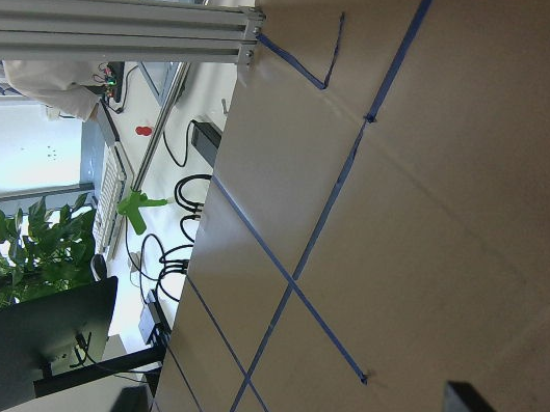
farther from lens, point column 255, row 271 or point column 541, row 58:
point column 255, row 271
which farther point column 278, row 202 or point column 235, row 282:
point column 235, row 282
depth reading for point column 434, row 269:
0.457 meters
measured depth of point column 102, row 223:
1.489 meters
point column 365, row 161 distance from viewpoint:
0.507 meters
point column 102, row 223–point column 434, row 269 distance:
1.239 meters
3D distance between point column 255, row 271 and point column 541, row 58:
0.469 meters
